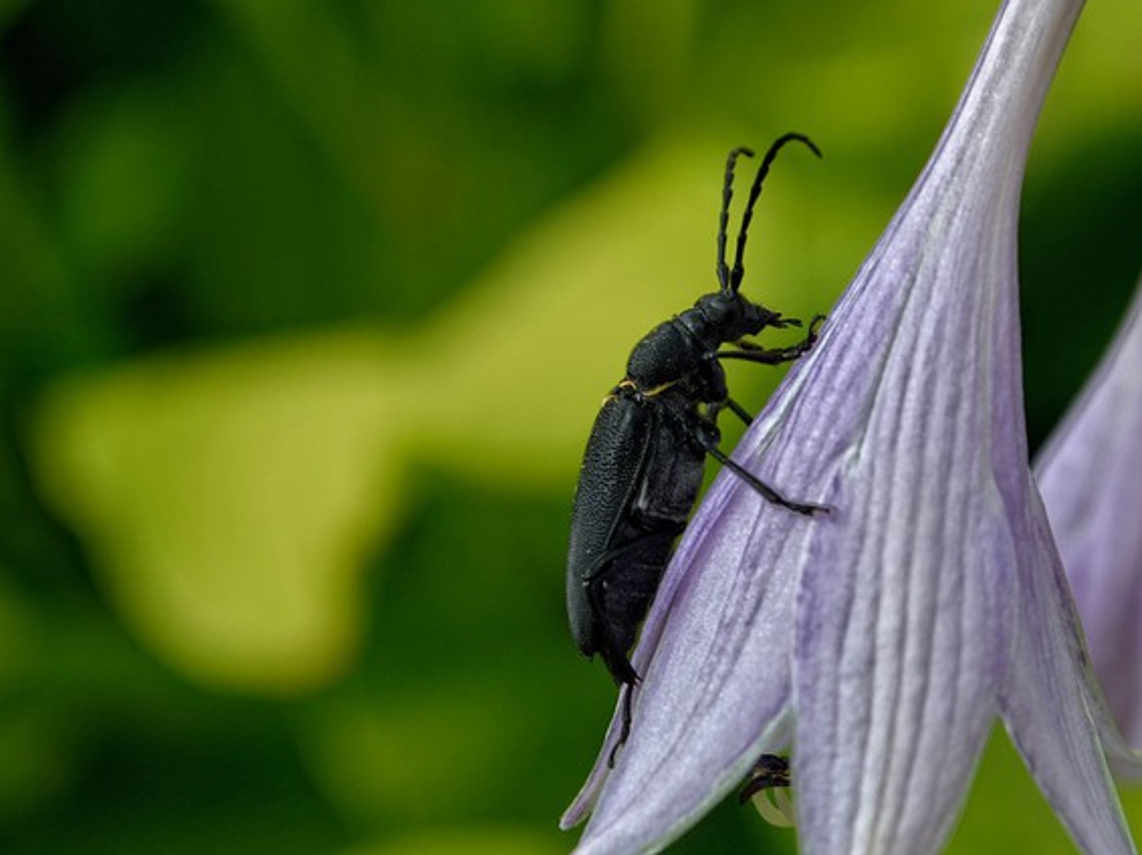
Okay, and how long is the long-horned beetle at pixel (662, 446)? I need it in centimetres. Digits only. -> 2.4
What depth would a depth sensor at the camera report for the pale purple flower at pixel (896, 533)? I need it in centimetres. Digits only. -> 11.4
